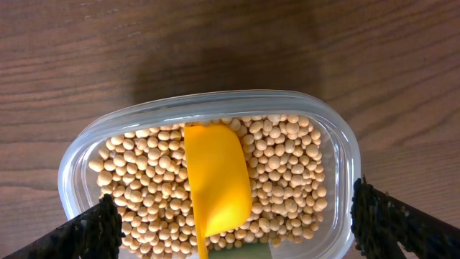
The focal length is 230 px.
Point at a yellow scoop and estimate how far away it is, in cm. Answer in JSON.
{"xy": [216, 164], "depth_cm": 12.6}
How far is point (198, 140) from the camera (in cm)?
12.7
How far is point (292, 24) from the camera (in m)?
0.169
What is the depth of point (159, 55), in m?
0.172
